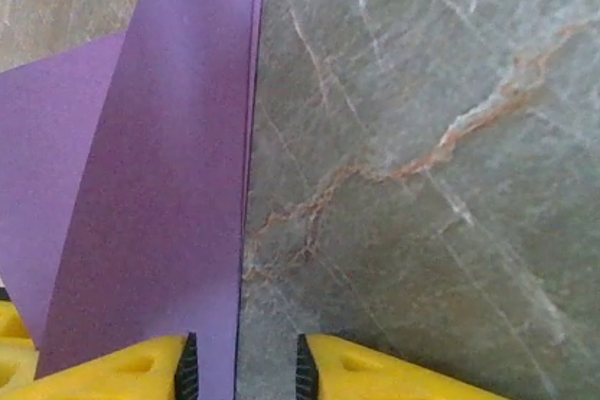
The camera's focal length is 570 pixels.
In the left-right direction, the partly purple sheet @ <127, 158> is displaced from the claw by 0.9 inches to the left.
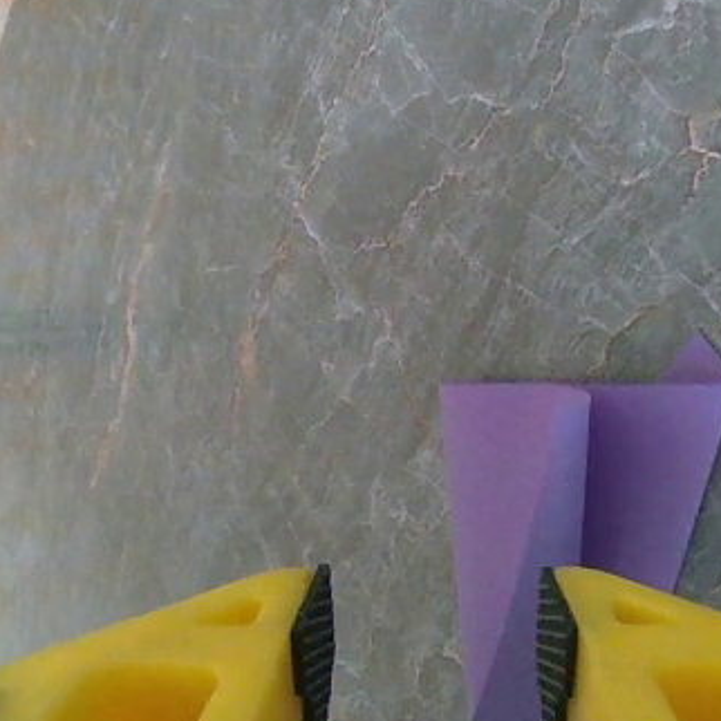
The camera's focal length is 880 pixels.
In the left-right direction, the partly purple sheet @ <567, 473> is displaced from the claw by 1.1 inches to the right.
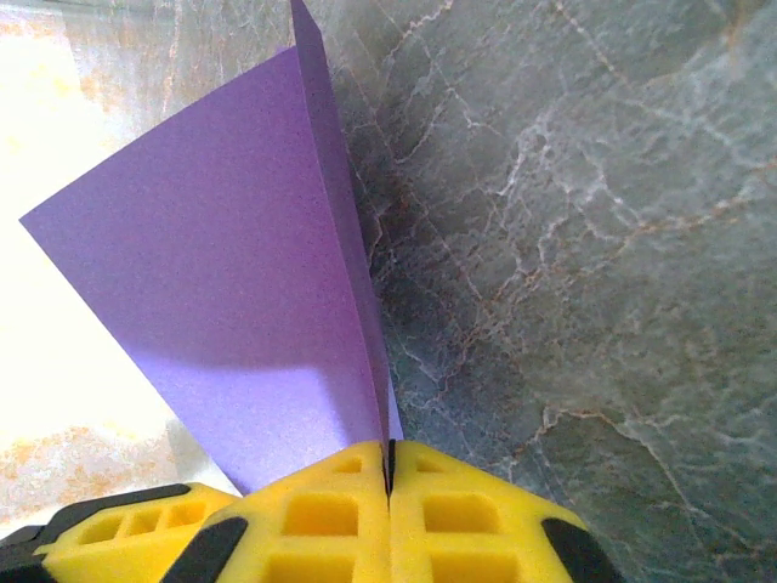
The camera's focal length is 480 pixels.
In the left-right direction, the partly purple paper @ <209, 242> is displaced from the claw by 1.9 inches to the left.
